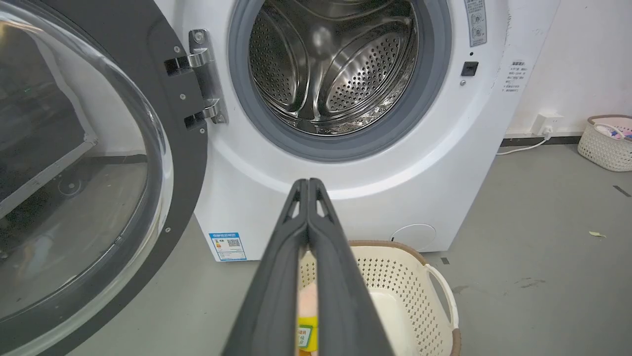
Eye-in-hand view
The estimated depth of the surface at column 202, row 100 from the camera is 340 millimeters.
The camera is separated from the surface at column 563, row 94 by 917 millimeters.
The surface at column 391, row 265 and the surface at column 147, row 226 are 460 millimeters apart.
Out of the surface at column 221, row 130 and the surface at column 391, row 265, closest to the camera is the surface at column 221, row 130.
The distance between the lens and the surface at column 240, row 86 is 374 millimeters.
